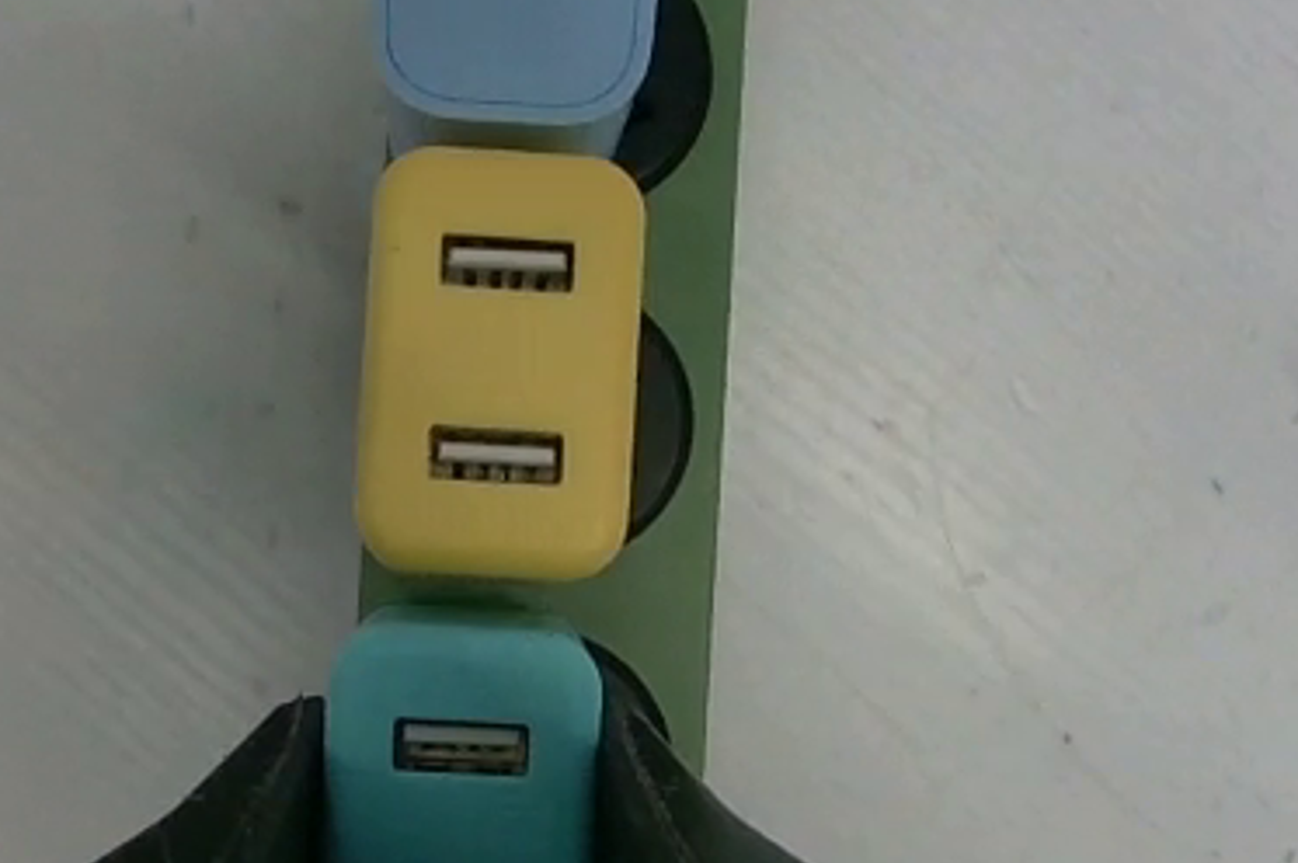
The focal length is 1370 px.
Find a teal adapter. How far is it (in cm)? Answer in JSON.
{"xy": [461, 708], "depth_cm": 12.9}
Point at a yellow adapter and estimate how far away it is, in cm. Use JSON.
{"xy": [506, 252], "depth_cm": 12.8}
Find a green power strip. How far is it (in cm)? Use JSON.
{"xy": [645, 603], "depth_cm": 16.8}
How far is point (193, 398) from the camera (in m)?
0.214
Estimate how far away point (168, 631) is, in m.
0.219
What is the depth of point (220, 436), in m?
0.215
